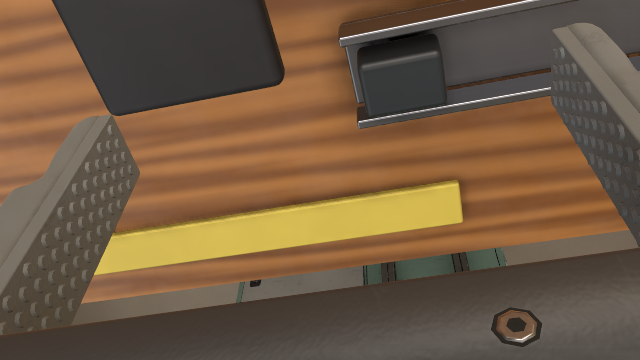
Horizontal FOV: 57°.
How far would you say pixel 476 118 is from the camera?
50.0 cm

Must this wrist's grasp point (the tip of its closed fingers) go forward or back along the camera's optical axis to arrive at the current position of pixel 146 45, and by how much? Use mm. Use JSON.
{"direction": "forward", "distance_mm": 171}

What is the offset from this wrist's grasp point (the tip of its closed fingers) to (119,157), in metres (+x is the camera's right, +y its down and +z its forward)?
(-0.054, 0.013, 0.001)

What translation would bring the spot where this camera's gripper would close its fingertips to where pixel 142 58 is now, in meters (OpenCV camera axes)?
(-0.101, -0.049, 0.176)

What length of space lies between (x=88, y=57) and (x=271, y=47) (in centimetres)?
10.3

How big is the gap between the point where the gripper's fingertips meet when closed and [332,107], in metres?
0.350

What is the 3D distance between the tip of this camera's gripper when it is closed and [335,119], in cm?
35.6

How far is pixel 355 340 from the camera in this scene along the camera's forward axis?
6.1 centimetres

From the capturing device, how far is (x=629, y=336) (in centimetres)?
5.5

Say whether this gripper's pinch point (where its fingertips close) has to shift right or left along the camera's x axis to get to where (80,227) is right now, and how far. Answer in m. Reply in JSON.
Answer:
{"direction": "left", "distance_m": 0.055}

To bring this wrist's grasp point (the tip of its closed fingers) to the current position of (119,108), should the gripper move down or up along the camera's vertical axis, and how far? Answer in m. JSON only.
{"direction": "up", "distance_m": 0.023}

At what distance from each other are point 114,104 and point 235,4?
9.8cm

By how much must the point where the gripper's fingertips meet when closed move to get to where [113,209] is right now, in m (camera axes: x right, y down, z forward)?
(-0.053, 0.026, -0.007)

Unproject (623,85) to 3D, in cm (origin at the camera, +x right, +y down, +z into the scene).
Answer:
(5.7, -1.8, 11.0)

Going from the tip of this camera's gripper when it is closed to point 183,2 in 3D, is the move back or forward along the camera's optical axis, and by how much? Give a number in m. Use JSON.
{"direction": "forward", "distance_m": 0.155}

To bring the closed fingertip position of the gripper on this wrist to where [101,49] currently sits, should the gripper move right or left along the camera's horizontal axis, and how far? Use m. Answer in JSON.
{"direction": "left", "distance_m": 0.123}

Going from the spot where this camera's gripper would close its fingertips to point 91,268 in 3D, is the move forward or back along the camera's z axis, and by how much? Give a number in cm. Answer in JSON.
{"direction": "back", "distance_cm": 1.9}

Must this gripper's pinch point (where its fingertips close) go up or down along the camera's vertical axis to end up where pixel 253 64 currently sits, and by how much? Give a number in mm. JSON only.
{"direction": "up", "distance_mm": 45}

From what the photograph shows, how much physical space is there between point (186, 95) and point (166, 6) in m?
0.053

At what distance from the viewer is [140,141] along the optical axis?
0.528 metres
